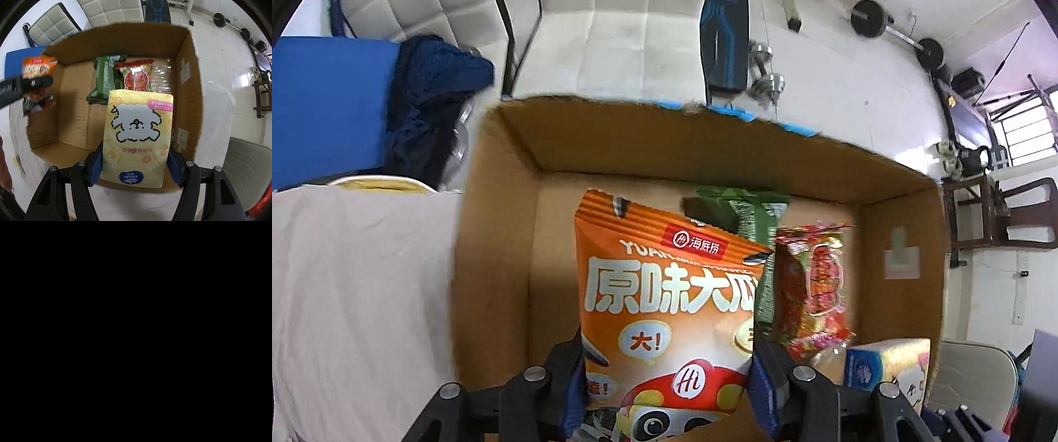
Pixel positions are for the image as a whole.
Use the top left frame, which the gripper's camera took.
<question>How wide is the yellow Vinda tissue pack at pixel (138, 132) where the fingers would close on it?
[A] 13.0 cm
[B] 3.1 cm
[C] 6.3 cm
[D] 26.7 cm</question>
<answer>C</answer>
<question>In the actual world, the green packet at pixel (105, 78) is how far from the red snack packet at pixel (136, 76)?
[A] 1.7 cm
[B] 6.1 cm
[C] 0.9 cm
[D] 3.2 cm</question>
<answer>B</answer>
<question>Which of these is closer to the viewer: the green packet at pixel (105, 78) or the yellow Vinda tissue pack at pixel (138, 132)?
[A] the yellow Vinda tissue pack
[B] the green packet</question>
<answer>A</answer>
